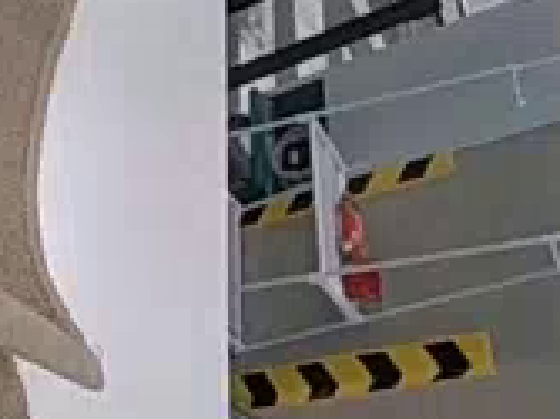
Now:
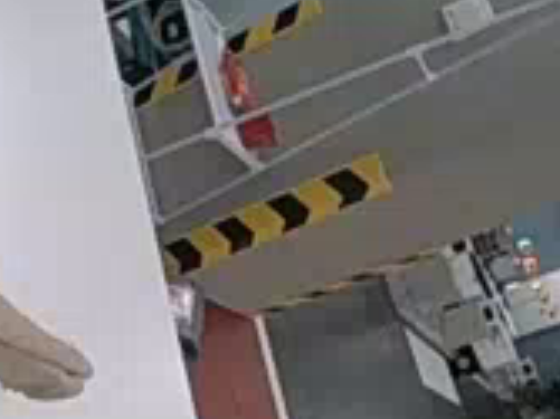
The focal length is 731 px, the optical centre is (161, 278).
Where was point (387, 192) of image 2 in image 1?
[490, 374]
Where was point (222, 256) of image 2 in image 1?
[300, 401]
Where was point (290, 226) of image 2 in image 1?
[377, 386]
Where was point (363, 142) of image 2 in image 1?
[475, 317]
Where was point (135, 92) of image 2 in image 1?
[243, 211]
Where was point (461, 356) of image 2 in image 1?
out of view
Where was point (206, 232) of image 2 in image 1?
[287, 372]
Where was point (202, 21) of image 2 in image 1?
[326, 158]
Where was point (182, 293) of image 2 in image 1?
out of view
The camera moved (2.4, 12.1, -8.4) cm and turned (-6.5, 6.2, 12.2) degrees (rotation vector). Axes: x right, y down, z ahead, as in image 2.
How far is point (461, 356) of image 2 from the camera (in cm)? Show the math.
Match in image 1: out of view, so can't triangulate
Estimated depth ≈ 824.1 cm
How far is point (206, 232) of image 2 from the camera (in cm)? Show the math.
Match in image 1: (287, 372)
Lens distortion: small
With the camera's turn undone = (287, 372) rotated by (6.5, -6.2, -12.2) degrees = (215, 269)
Shift in y = 269 - 232 = 37 px
Pixels from centre = 269 - 278 = -9 px
Depth = (focal length * move down - pixels from centre * move ahead) / shift = (731 * 12.1 - (-9) * (-8.4)) / 37 = (8845.1 - 75.6) / 37 = 8769.5 / 37 = 237.0 cm
